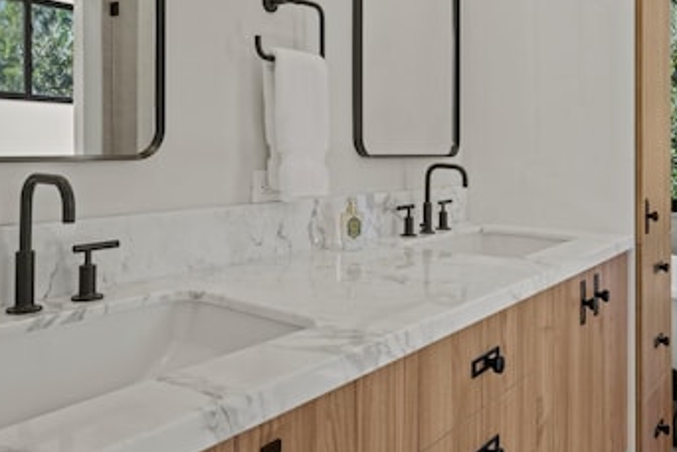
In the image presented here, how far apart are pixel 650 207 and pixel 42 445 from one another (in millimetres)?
2034

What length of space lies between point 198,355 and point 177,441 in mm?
538

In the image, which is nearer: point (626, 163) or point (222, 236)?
point (222, 236)

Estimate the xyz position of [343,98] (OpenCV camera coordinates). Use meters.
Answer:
(0.01, -0.36, 1.85)

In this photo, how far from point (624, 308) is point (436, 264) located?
34.4 inches

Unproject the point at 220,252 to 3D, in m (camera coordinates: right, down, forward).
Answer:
(-0.25, 0.05, 1.46)

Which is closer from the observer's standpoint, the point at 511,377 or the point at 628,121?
the point at 511,377

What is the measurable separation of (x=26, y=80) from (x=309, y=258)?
733 millimetres

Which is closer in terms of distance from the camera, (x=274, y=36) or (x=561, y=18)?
(x=274, y=36)

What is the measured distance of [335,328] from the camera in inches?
38.7

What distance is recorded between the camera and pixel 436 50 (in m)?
2.23

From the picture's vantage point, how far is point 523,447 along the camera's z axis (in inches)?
56.8

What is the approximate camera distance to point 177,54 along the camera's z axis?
135 centimetres

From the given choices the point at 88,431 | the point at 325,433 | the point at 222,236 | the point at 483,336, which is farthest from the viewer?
the point at 222,236

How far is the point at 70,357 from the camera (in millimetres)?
1078

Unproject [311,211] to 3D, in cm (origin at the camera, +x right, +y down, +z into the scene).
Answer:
(-7, -4, 171)

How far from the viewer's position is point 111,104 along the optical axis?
1254mm

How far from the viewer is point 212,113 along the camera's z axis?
145 centimetres

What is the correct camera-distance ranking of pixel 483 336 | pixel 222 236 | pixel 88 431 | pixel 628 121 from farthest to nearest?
pixel 628 121 → pixel 222 236 → pixel 483 336 → pixel 88 431

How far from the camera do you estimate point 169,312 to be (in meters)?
1.23

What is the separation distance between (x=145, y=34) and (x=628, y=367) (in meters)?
1.72

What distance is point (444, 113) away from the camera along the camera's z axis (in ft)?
7.51

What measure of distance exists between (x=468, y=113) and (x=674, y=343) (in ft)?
4.19
